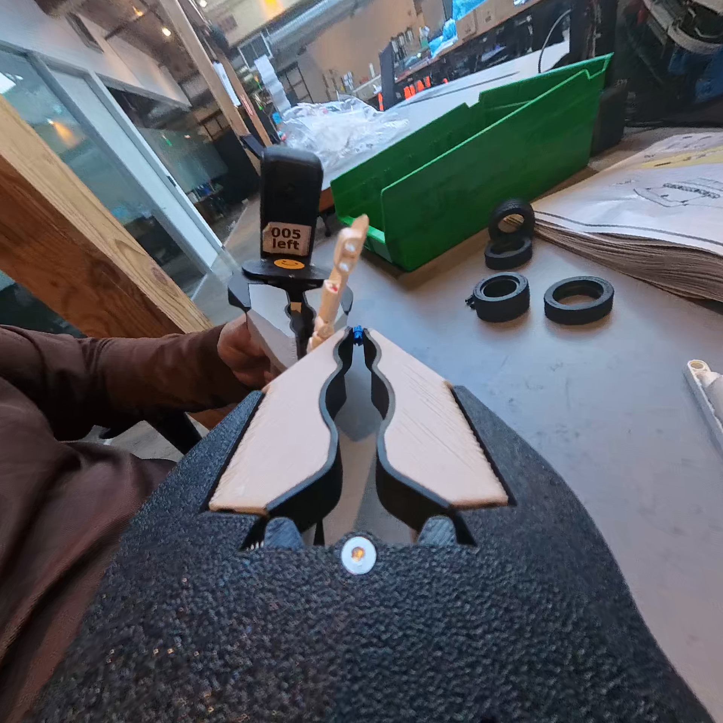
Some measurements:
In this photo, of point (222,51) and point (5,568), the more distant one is point (222,51).
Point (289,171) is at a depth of 0.22 m.
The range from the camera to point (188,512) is 0.06 m.
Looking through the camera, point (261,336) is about 0.17 m away.
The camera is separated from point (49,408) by 0.31 m.
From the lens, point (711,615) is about 0.11 m away.
